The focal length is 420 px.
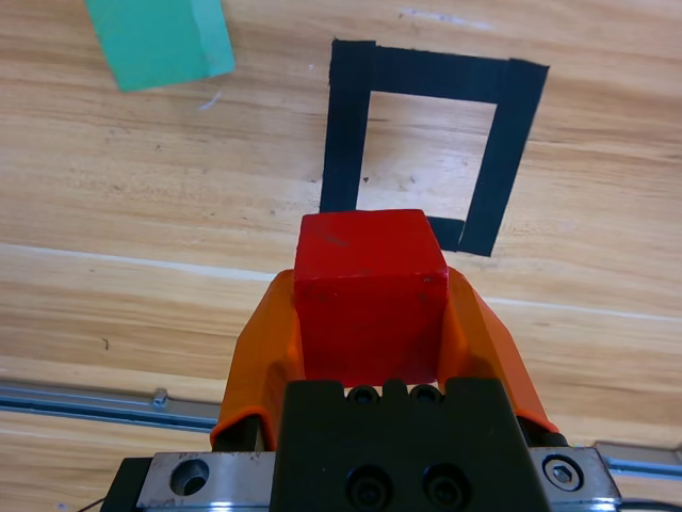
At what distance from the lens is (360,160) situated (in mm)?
221

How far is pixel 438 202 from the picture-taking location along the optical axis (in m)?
0.230

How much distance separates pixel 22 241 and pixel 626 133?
0.343 meters

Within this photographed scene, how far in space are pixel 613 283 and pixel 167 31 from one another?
26.7cm

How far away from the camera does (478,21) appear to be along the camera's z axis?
189 millimetres

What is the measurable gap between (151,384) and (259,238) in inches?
5.85

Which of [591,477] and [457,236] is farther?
[457,236]

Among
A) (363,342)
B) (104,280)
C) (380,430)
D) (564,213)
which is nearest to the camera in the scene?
(380,430)

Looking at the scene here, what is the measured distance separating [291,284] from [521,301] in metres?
0.184

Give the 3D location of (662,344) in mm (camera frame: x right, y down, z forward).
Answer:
(209, 55, 269)

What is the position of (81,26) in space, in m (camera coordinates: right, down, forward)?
(-0.122, -0.110, 0.196)

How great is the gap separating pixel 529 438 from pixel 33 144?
0.265m

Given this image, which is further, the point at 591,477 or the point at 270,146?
the point at 270,146

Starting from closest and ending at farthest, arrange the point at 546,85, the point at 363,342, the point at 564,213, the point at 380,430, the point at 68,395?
1. the point at 380,430
2. the point at 363,342
3. the point at 546,85
4. the point at 564,213
5. the point at 68,395

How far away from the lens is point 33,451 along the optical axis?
0.343 metres

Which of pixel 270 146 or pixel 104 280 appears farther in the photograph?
pixel 104 280

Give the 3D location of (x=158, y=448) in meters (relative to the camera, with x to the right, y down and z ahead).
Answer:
(-0.146, 0.152, 0.335)

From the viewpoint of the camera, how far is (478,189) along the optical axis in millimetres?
226

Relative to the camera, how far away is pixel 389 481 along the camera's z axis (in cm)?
6.2

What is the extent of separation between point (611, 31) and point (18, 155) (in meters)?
0.305

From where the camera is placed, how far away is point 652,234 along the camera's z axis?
9.21 inches

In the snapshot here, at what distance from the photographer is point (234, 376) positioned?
96 millimetres

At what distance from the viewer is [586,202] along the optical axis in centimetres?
22.7
